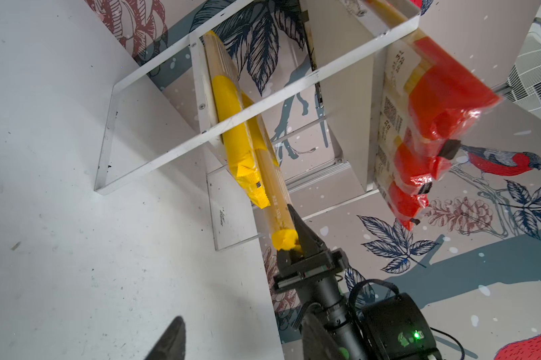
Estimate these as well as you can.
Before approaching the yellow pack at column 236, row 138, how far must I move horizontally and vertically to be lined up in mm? left 4 and up 31
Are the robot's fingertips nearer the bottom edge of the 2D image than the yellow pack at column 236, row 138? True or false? True
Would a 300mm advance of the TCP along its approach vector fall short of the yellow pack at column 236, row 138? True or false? False
